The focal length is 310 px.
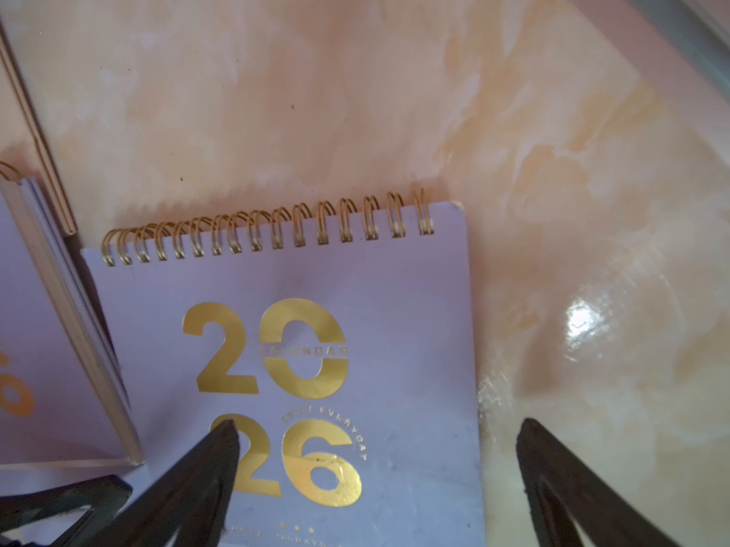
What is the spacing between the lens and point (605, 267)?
0.09m

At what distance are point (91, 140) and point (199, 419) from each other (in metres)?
0.12

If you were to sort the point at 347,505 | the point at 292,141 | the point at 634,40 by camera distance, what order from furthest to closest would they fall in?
the point at 347,505, the point at 292,141, the point at 634,40

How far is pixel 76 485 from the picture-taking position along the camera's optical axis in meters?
0.14

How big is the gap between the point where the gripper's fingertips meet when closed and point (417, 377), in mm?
24

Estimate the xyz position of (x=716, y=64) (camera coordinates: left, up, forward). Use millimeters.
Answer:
(-90, 50, 74)

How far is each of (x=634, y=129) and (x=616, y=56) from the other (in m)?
0.02

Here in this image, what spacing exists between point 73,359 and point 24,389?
0.05m

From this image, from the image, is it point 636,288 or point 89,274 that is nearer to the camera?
point 636,288

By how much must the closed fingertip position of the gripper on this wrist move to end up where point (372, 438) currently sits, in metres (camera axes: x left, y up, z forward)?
(0.001, -0.011, 0.024)

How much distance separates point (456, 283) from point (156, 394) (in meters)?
0.14

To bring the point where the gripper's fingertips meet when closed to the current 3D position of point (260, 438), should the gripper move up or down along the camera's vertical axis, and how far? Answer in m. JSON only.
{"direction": "down", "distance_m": 0.019}

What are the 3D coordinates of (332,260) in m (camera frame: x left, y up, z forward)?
(0.011, 0.004, 0.107)

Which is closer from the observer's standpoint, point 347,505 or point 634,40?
point 634,40

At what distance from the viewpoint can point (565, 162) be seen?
0.09m

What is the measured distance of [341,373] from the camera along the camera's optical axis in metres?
0.12

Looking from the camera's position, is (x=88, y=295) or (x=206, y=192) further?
(x=88, y=295)

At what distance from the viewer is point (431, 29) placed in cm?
9.0

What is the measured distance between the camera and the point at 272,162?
114 mm

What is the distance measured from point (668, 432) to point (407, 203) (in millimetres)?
109

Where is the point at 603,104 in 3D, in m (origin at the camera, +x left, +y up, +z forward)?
(-0.067, 0.044, 0.082)

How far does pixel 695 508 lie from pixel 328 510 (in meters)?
0.13

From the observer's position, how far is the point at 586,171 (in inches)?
3.43

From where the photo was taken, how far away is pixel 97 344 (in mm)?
149

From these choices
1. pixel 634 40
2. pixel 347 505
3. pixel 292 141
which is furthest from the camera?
pixel 347 505

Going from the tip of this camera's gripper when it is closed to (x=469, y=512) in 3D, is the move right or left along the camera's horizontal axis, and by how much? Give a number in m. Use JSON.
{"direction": "right", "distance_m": 0.037}

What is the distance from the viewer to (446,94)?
93mm
